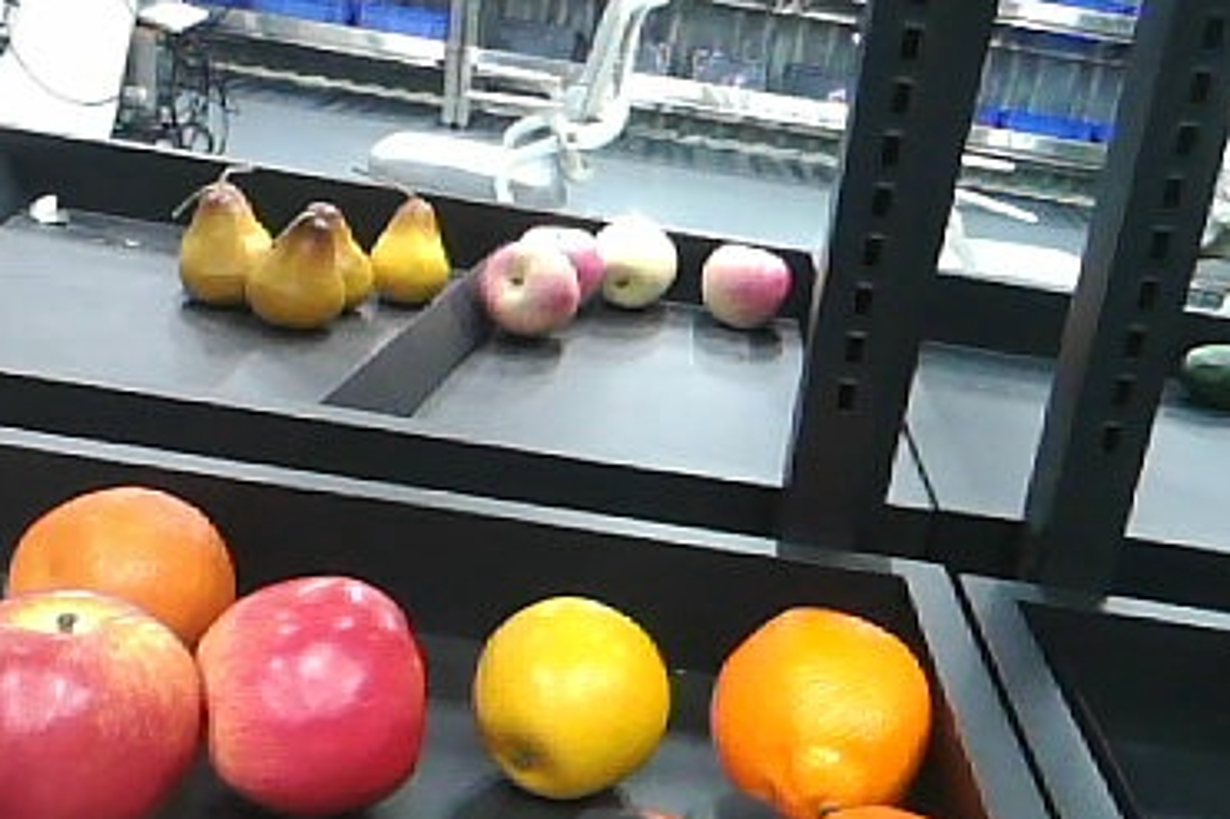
Which would a vertical shutter slit moving right-to-left across the frame expose last, the apple or the lemon? The apple
To slide the lemon away from the apple, which way should I push it, right or left, from the camera's view? Right
